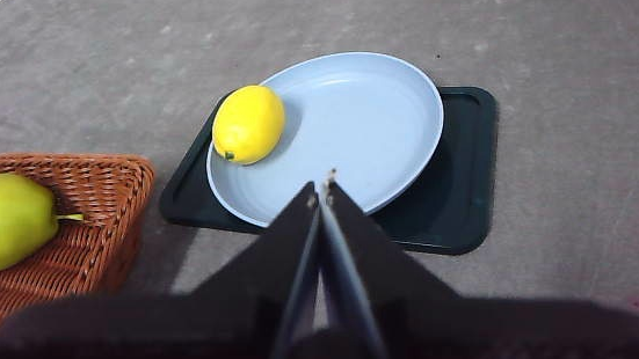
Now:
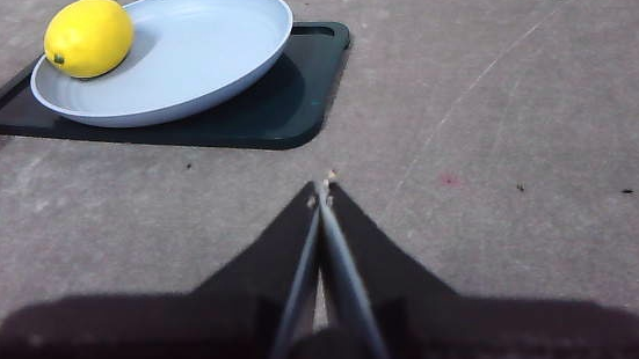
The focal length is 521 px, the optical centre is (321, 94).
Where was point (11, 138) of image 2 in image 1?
[196, 230]
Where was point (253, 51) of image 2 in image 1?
[402, 132]
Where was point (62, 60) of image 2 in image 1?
[232, 156]
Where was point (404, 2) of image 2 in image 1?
[544, 54]
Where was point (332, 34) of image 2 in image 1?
[476, 103]
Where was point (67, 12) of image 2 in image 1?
[230, 104]
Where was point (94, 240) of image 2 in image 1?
hidden
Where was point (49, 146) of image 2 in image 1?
[234, 241]
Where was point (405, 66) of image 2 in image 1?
[562, 145]
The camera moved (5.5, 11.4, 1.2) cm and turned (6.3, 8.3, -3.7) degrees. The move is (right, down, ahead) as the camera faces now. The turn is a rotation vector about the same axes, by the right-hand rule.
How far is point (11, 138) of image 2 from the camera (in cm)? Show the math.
Match in image 1: (196, 230)
Lens distortion: small
Corrected for the turn = (196, 230) rotated by (-6.3, -8.3, 3.7) degrees = (95, 290)
Shift in y = 290 - 138 = 152 px
Pixels from centre = 290 - 94 = 196 px
Depth = (focal length * move down - pixels from centre * move ahead) / shift = (521 * 11.4 - 196 * 1.2) / 152 = (5939.4 - 235.2) / 152 = 5704.2 / 152 = 37.5 cm
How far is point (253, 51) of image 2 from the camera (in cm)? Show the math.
Match in image 1: (402, 132)
Lens distortion: small
Corrected for the turn = (402, 132) rotated by (-6.3, -8.3, 3.7) degrees = (322, 192)
Shift in y = 192 - 51 = 141 px
Pixels from centre = 192 - 94 = 98 px
Depth = (focal length * move down - pixels from centre * move ahead) / shift = (521 * 11.4 - 98 * 1.2) / 141 = (5939.4 - 117.6) / 141 = 5821.8 / 141 = 41.3 cm
